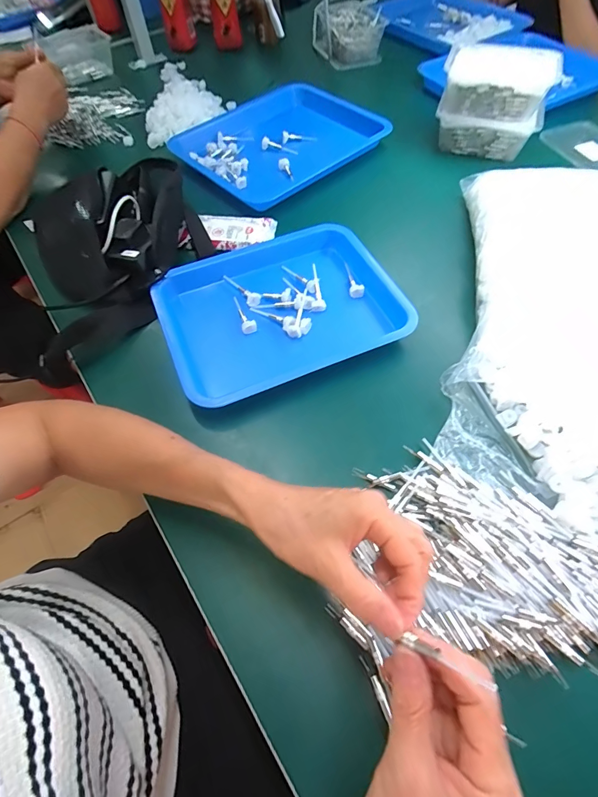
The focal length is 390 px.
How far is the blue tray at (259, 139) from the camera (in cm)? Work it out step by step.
Edge pixels: (168, 147), (392, 124)
Physical size ≈ 39.9 cm
Apparent size = √((392 - 168)² + (147 - 124)²) = 225 px
Distance from the camera = focal length · physical size / apparent size = 390 · 39.9 / 225 = 69.2 cm
